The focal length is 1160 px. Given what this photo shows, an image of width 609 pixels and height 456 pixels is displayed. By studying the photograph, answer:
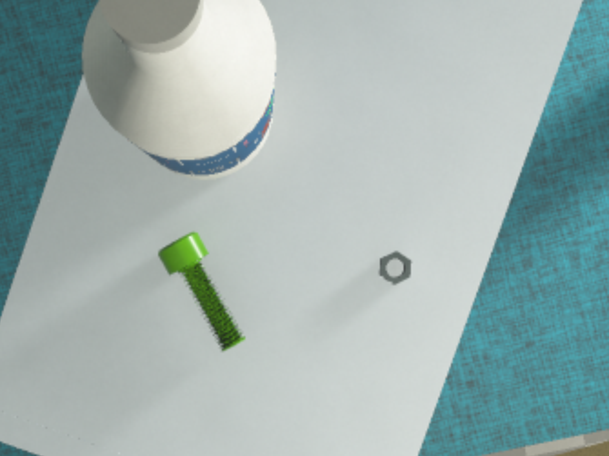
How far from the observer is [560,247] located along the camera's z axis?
106.6 centimetres

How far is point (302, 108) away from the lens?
0.642 metres

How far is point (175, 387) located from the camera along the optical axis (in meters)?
0.637

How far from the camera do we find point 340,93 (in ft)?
2.109

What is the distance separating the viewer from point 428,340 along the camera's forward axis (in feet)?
2.108

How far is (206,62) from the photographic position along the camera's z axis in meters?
0.406

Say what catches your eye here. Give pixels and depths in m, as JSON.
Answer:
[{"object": "bolt", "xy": [189, 264], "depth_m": 0.619}]

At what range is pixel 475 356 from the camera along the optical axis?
106.2 centimetres

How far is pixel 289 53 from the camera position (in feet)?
2.107
